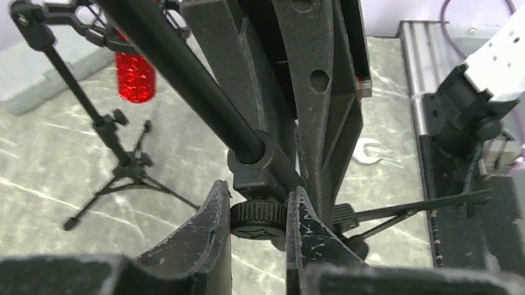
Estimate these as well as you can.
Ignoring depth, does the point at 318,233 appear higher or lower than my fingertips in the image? lower
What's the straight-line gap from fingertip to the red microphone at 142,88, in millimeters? 283mm
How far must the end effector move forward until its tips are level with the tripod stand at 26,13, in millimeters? 185mm
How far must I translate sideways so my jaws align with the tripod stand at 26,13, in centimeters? 19.7cm to the left
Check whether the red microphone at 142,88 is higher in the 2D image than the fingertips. yes
